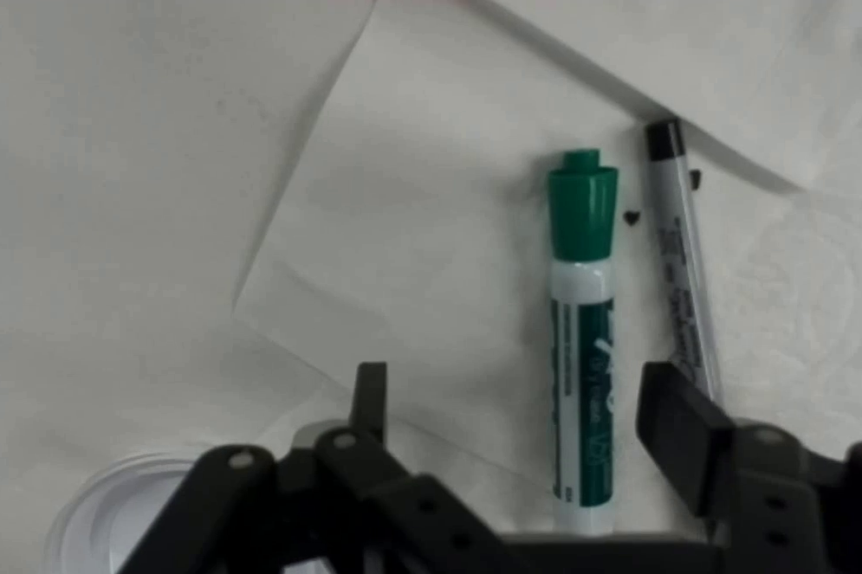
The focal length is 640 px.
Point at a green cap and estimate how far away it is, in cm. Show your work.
Pixel: (585, 211)
Opposite edges: (583, 150), (583, 261)
Apparent size = 261 - 150 = 111 px
Actual size: about 2.9 cm
Distance from the camera = focal length * actual size / apparent size = 640 * 2.9 / 111 = 16.7 cm
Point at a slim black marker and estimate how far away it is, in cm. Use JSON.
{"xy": [679, 252], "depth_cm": 17.6}
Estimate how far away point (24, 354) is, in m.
0.22
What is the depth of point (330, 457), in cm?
11.6
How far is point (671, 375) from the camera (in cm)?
15.0
